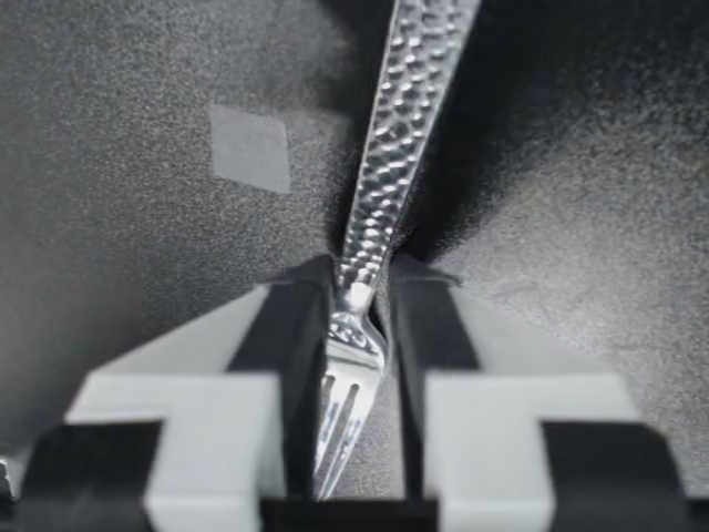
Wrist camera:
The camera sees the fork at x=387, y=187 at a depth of 0.126m.
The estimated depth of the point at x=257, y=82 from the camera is 0.129m.
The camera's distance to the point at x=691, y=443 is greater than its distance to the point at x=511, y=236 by 0.021m.
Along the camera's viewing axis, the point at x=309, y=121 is 0.131m out.
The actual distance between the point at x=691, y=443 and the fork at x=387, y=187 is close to 0.093m.
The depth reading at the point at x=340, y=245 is 0.145m.
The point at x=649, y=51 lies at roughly 0.104m from the camera.
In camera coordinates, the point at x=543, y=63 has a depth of 0.110m.
